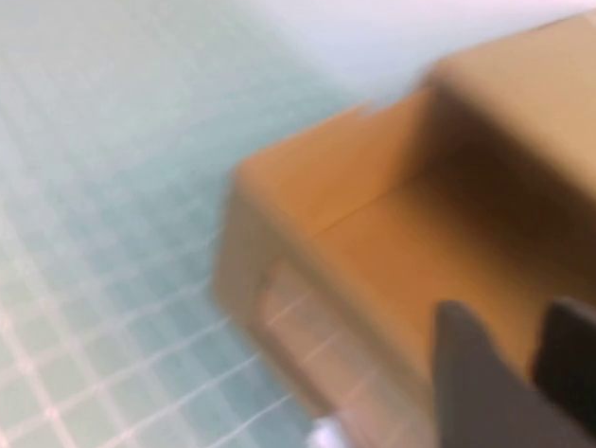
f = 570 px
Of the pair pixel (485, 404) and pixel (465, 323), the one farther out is pixel (465, 323).
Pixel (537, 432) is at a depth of 62mm.
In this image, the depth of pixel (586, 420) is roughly 104mm.
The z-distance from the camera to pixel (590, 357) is 102mm.
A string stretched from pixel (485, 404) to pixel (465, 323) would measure 36mm.
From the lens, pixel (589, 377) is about 102mm away.
